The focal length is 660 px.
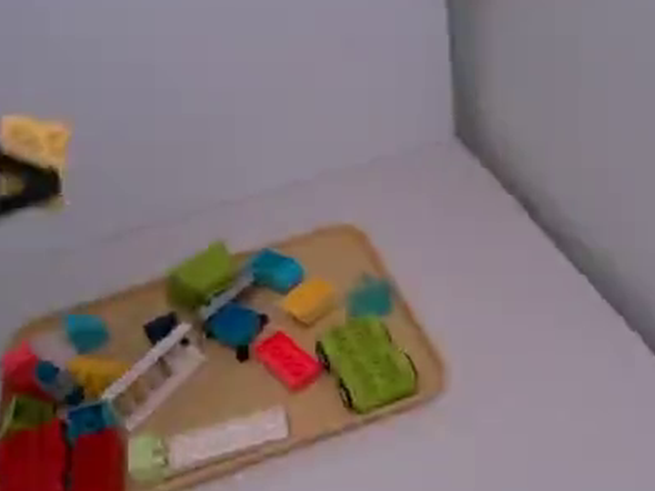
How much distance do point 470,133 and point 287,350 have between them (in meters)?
0.422

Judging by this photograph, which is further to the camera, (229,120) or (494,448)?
(229,120)

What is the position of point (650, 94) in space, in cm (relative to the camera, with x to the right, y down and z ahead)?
(24.2, -11.4, 48.5)

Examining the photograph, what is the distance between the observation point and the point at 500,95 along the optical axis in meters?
0.744

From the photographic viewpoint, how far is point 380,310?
0.610m

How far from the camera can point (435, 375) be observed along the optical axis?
53.7 cm

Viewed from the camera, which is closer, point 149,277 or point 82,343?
point 82,343

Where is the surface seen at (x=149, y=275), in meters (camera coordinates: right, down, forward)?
(-0.196, 0.034, 0.736)

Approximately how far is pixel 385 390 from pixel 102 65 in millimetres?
456

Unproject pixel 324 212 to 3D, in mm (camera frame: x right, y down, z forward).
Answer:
(-3, -38, 776)

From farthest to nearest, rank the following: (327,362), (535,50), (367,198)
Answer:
1. (367,198)
2. (535,50)
3. (327,362)

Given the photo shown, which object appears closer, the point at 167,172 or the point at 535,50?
the point at 535,50

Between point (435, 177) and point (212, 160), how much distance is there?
26.7 cm

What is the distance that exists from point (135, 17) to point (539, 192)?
17.97 inches

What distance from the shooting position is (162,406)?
22.32 inches

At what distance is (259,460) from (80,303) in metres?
0.308

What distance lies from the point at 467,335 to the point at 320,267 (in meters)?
0.181

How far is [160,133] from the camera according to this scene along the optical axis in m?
0.767

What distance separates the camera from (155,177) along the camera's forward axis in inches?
31.24

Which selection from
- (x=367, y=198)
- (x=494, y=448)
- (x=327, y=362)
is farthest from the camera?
(x=367, y=198)

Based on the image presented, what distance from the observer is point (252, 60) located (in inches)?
29.36

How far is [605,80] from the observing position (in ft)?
1.767

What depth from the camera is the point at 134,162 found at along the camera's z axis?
777mm
